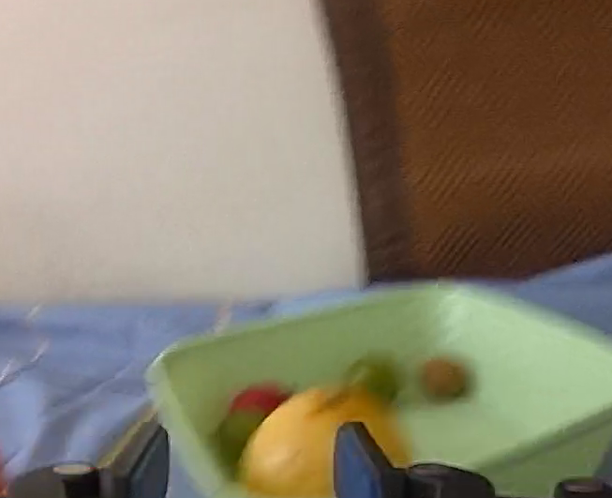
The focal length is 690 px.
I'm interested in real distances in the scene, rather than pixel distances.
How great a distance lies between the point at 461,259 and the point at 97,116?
0.283 meters

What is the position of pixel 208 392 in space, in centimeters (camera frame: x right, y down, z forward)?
(-4.8, 7.1, 34.1)

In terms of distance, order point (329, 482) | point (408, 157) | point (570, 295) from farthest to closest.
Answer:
point (408, 157)
point (570, 295)
point (329, 482)

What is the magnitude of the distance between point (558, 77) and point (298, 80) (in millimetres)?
171

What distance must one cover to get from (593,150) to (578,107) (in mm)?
29

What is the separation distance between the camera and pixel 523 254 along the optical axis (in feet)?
1.449

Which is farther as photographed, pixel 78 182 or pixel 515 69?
pixel 78 182

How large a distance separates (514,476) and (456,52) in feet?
0.914

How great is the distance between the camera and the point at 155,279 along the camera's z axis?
531mm

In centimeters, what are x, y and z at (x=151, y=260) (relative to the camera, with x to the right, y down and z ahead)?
(-11.8, 0.8, 52.8)

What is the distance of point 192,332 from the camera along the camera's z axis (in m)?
0.488

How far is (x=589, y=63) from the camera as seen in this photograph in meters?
0.398

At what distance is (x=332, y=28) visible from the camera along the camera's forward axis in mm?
424

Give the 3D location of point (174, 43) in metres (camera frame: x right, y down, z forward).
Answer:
(-0.091, -0.145, 0.474)

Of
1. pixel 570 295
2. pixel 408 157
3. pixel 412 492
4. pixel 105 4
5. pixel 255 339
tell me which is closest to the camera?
pixel 412 492

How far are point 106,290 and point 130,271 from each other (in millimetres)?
30

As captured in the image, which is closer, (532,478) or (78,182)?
(532,478)

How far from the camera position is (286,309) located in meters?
0.489

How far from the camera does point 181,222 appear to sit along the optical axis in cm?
51.3

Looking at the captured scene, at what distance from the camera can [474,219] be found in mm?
443

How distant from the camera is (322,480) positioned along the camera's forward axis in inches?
8.78

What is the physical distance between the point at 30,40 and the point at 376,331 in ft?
1.133
